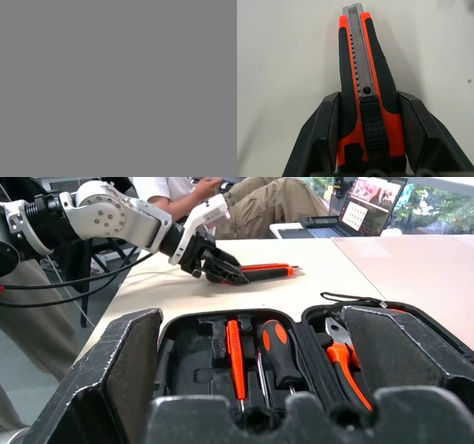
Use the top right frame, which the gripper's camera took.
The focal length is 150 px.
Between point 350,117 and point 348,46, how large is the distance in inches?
2.05

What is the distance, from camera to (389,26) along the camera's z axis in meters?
0.138

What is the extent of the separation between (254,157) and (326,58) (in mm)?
88

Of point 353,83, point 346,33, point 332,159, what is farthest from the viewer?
point 346,33

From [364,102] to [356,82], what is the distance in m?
0.015

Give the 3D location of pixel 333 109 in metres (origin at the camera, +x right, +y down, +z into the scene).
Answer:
(-0.011, 0.010, 0.071)

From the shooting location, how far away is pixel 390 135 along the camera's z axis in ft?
0.253

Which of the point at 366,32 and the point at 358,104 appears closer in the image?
the point at 358,104

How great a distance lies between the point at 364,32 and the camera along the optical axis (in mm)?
110

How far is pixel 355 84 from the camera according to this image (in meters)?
0.090

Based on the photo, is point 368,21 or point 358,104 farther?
point 368,21

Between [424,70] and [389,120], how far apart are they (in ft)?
0.193

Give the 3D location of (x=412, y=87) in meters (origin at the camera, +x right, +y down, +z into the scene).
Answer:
(0.041, -0.001, 0.106)

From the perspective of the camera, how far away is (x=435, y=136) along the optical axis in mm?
59

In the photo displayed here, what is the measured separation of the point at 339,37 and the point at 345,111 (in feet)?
0.194

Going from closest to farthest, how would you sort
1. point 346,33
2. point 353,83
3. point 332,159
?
point 332,159, point 353,83, point 346,33

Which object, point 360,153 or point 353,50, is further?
point 353,50

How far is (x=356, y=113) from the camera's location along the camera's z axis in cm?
8.2

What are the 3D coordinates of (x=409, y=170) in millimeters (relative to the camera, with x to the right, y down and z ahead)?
(27, 42, 74)

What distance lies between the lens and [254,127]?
107 mm

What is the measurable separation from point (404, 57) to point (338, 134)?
0.082 meters

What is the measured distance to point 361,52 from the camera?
104 mm

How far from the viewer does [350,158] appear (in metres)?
0.074
